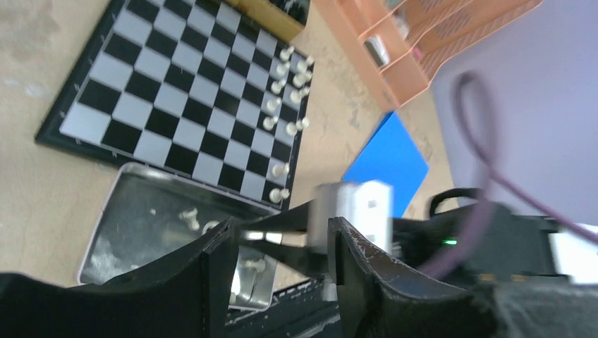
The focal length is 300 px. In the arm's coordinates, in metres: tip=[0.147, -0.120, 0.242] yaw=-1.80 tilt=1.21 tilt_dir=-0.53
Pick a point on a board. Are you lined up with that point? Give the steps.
Board: pixel (159, 105)
Spot straight below the gripper: (160, 241)
Error right in the picture ≈ -0.023 m
Error up in the picture ≈ 0.148 m
Picture right, in the arm's axes = (cos(yaw), sin(yaw)) = (cos(-1.80), sin(-1.80)) = (-0.227, -0.974)
Picture up, in the arm's axes = (-sin(yaw), cos(yaw)) = (0.974, -0.227)
Move = error right * picture right + error up * picture up = -0.023 * (-0.227, -0.974) + 0.148 * (0.974, -0.227) = (0.149, -0.011) m
Goal = tip + move = (0.147, -0.120) + (0.149, -0.011) = (0.296, -0.131) m
Distance to move = sqrt(0.149^2 + (-0.011)^2) = 0.149 m
Lined up (within 0.02 m)? 0.149 >= 0.02, so no
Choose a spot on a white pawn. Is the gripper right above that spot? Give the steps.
White pawn: pixel (271, 120)
Spot straight below the gripper: (160, 241)
Error right in the picture ≈ 0.121 m
Error up in the picture ≈ 0.171 m
Picture right, in the arm's axes = (cos(yaw), sin(yaw)) = (cos(-1.80), sin(-1.80)) = (-0.227, -0.974)
Picture up, in the arm's axes = (-sin(yaw), cos(yaw)) = (0.974, -0.227)
Move = error right * picture right + error up * picture up = 0.121 * (-0.227, -0.974) + 0.171 * (0.974, -0.227) = (0.139, -0.157) m
Goal = tip + move = (0.147, -0.120) + (0.139, -0.157) = (0.286, -0.277) m
Distance to move = sqrt(0.139^2 + (-0.157)^2) = 0.210 m
Lined up (within 0.02 m)? 0.210 >= 0.02, so no
